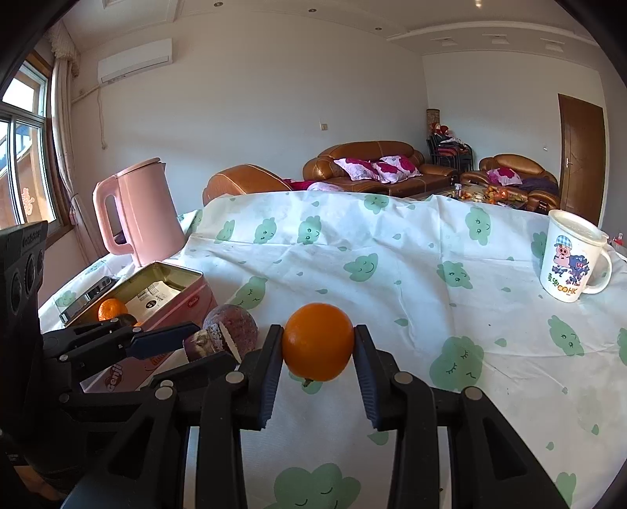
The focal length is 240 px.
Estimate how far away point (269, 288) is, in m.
0.289
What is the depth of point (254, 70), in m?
1.893
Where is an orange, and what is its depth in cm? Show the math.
Pixel: (318, 336)
Edges: (282, 344), (354, 341)
Span in pixels = √((354 - 282)² + (344 - 341)²) = 72 px
Actual span ≈ 3.3 cm
Distance from the camera = focal length × actual span / span in pixels = 240 × 3.3 / 72 = 11.0 cm
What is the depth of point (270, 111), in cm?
220.0
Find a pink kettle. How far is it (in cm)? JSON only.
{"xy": [144, 205], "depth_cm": 38.2}
